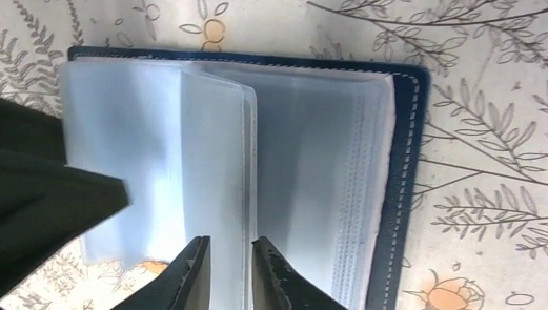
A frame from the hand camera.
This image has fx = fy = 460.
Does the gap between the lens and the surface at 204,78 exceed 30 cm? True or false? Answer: false
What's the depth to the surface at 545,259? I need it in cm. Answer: 15.5 cm
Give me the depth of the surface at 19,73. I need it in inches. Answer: 9.5 in
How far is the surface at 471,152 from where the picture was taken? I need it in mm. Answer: 156 mm
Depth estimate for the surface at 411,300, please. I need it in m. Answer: 0.179 m
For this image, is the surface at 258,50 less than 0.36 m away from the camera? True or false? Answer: true
